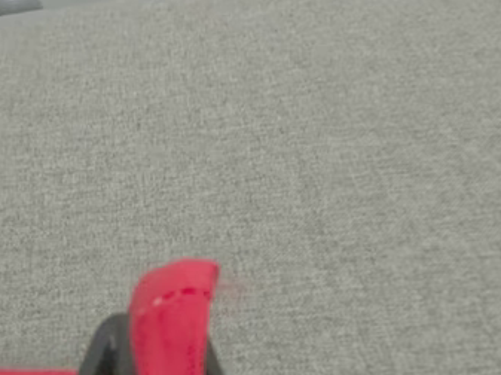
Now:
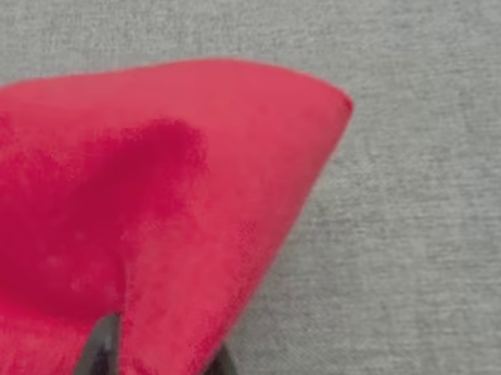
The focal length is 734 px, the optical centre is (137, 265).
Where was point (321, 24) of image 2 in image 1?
out of view
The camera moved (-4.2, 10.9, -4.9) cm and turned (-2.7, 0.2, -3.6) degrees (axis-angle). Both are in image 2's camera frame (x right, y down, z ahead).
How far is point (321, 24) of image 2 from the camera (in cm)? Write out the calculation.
Match in image 1: out of view, so can't triangulate
Depth by eye ≈ 19.0 cm
